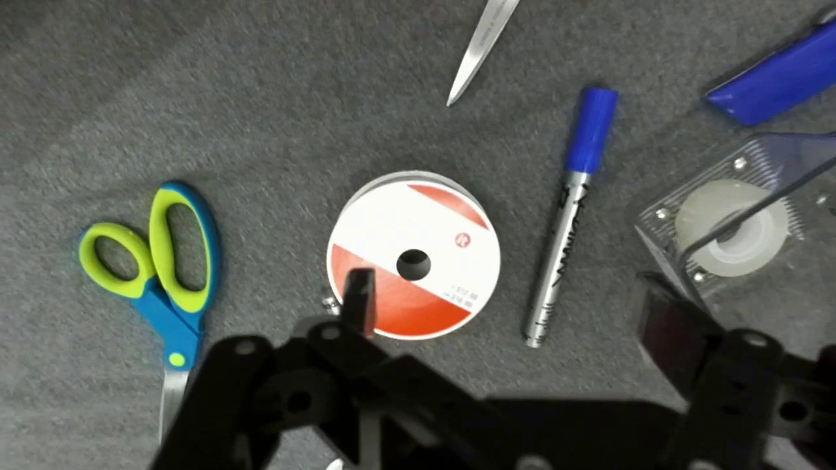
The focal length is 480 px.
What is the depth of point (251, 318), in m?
0.322
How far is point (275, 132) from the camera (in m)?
0.277
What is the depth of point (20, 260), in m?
0.302
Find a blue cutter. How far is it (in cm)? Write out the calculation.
Position in the image: (776, 76)
Opposite edges: (769, 56), (798, 104)
Size in the image = sqrt((798 - 769)**2 + (104 - 56)**2) = 56 px
Actual size ~ 3.3 cm
Distance from the camera = focal length * actual size / size in the image = 480 * 3.3 / 56 = 28.3 cm
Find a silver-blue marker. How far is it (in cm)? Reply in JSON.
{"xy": [563, 241], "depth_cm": 29.2}
